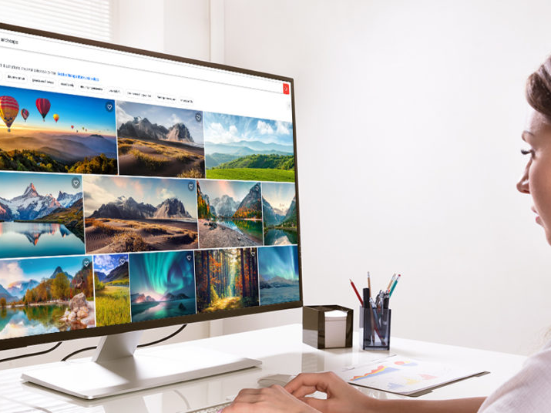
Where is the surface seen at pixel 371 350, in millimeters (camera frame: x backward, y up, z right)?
(-1326, -312, 209)

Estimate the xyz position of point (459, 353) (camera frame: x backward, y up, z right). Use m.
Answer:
(-1.29, -0.31, 0.39)

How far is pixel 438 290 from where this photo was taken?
2.03 metres

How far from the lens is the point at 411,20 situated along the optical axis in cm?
210

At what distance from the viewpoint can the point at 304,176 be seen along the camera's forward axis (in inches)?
98.0

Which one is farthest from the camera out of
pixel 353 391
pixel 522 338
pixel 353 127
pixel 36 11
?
pixel 36 11

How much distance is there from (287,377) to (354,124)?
1407mm

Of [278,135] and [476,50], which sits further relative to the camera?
[476,50]

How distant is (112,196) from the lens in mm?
1028

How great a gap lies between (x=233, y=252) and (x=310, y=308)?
0.89 ft

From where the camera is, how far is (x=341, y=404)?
90 centimetres

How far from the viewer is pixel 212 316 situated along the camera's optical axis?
1.13 meters

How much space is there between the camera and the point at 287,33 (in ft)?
8.35

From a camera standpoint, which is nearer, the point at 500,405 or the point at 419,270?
the point at 500,405

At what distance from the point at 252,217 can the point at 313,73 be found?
4.39ft

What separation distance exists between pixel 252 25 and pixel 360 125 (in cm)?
77

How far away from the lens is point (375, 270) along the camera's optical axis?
2.23 meters

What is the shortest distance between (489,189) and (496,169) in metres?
0.06

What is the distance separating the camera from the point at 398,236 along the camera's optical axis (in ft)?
7.05

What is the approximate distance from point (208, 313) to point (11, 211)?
39cm

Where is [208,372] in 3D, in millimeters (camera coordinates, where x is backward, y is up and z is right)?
(-1089, -294, -118)

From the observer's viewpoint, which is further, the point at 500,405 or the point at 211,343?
the point at 211,343

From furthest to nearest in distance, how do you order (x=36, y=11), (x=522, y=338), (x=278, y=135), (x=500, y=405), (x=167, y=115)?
(x=36, y=11) → (x=522, y=338) → (x=278, y=135) → (x=167, y=115) → (x=500, y=405)
